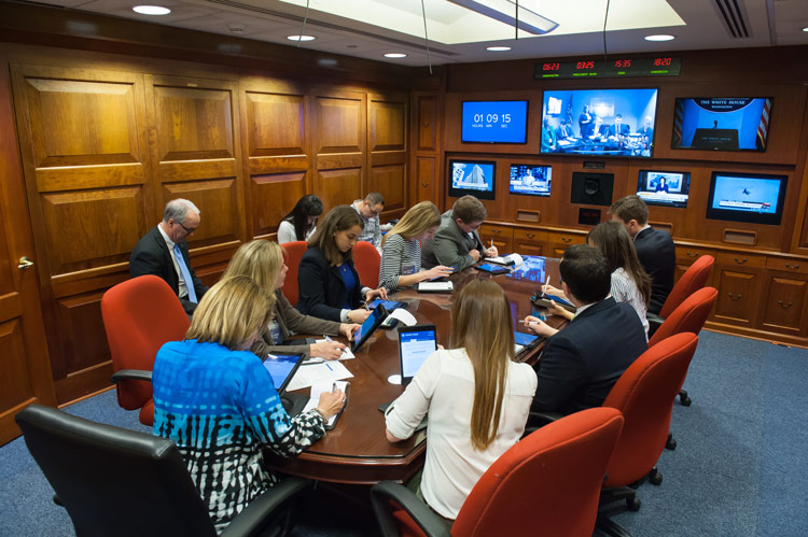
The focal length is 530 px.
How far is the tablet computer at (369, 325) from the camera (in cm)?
246.1
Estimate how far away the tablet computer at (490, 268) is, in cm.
398.2
